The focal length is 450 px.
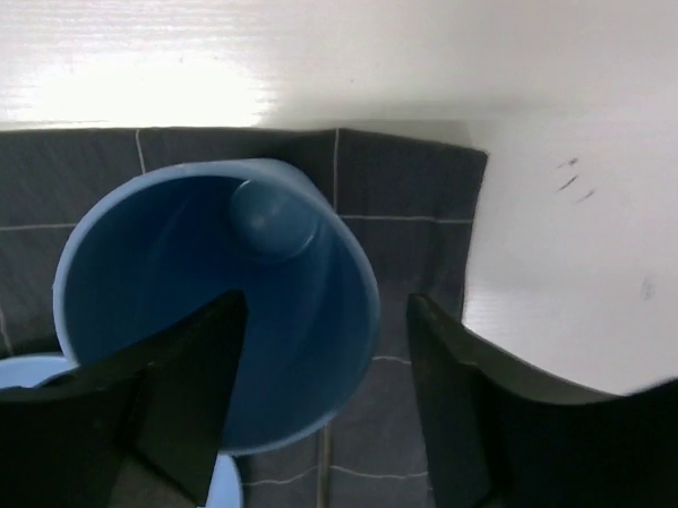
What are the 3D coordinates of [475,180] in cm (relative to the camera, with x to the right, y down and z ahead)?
(7.3, -3.9, 23.5)

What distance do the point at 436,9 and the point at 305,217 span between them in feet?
0.392

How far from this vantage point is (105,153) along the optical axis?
0.745 feet

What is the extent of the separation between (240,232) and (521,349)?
0.187 meters

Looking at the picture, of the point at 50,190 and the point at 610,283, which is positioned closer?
the point at 50,190

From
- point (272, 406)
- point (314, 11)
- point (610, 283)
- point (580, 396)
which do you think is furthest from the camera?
point (610, 283)

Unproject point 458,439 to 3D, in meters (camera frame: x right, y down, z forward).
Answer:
(0.022, 0.034, 0.082)

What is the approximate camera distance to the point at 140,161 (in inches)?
9.02

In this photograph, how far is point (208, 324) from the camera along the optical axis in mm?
110

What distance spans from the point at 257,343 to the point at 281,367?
2.0cm

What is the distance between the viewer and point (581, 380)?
29.0cm

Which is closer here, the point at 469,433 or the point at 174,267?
the point at 469,433

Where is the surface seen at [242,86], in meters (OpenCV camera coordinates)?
(-0.048, -0.083, 0.219)

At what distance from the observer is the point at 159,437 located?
0.080 m

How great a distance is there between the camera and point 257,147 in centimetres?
22.8

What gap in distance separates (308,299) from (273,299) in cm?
2.1

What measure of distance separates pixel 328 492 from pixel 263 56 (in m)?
0.284

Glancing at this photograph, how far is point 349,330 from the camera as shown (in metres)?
0.146

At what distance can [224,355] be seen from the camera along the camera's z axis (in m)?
0.122

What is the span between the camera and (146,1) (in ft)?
0.669

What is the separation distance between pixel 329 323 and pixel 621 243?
0.193m

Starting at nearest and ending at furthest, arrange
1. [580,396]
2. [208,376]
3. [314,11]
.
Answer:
[580,396] → [208,376] → [314,11]

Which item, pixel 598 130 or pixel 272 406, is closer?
pixel 272 406
